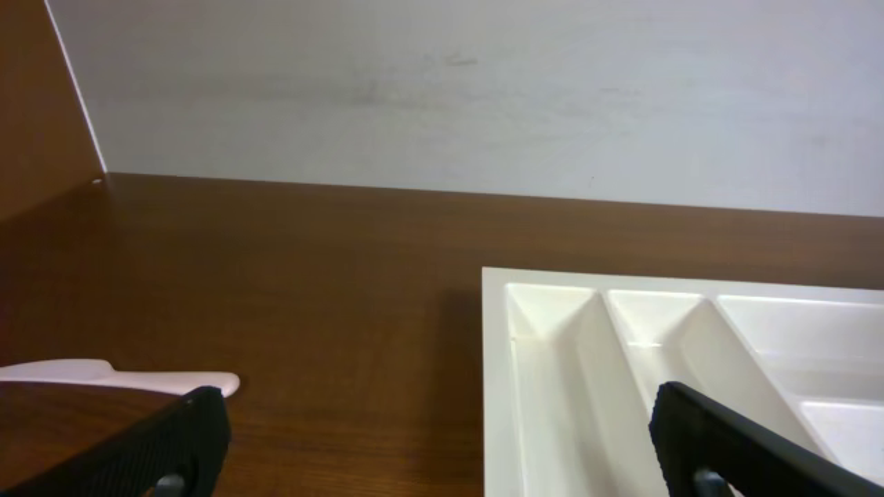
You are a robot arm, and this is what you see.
the white plastic utensil @ (78, 372) ahead of fingertips along the approach axis (cm):
18
the white plastic utensil @ (78, 372) side relative to gripper (left/right):
left
